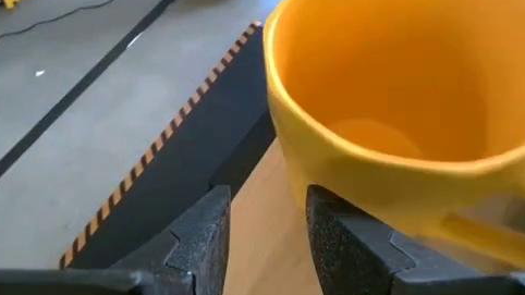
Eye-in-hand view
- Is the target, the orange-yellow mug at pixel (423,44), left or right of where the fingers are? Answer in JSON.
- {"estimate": "right"}
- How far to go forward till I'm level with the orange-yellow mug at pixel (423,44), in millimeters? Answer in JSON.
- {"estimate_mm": 42}
